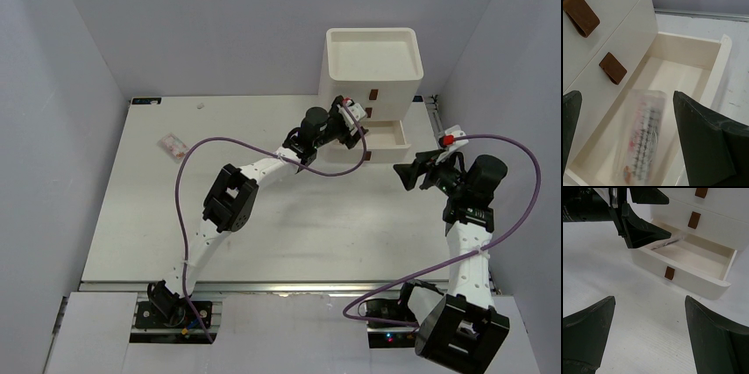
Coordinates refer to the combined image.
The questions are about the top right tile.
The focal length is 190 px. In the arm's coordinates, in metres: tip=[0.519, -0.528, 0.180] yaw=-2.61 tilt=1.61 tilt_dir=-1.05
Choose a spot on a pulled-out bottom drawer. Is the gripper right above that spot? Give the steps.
Pulled-out bottom drawer: pixel (711, 77)
Spot straight below the gripper: (661, 156)
Offset right in the picture: about 0.083 m
Offset up in the picture: about 0.062 m
Picture right, in the arm's axes = (cos(yaw), sin(yaw)) = (cos(-2.61), sin(-2.61)) = (-0.862, -0.507)
Picture up, in the arm's axes = (-sin(yaw), cos(yaw)) = (0.507, -0.862)
Move = offset right * picture right + offset up * picture up = 0.083 * (-0.862, -0.507) + 0.062 * (0.507, -0.862) = (-0.040, -0.096) m
Target = tip + move = (0.519, -0.528) + (-0.040, -0.096) = (0.479, -0.624) m
Distance to move = sqrt((-0.040)^2 + (-0.096)^2) = 0.104 m
Lined up (within 0.02 m)? 0.104 >= 0.02, so no
